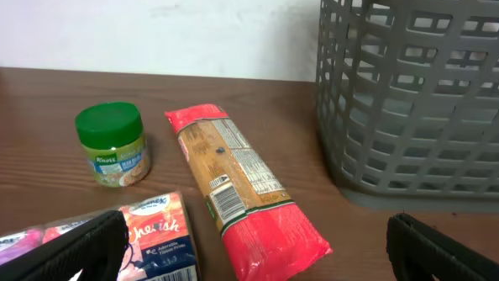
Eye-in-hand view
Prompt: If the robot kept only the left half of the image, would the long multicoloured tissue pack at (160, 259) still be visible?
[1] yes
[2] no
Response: 1

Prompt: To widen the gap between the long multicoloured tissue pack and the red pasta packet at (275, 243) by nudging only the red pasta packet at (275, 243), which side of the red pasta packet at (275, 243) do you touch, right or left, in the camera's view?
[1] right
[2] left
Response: 2

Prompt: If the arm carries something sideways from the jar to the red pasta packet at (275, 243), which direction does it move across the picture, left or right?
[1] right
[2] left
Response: 1

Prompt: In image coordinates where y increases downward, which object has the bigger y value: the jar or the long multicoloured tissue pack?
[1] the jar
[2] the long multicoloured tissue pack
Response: 2

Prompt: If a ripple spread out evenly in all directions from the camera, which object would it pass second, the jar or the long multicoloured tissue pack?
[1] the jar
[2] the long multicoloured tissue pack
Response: 1

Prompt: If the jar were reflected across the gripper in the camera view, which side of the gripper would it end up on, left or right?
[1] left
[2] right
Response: 2

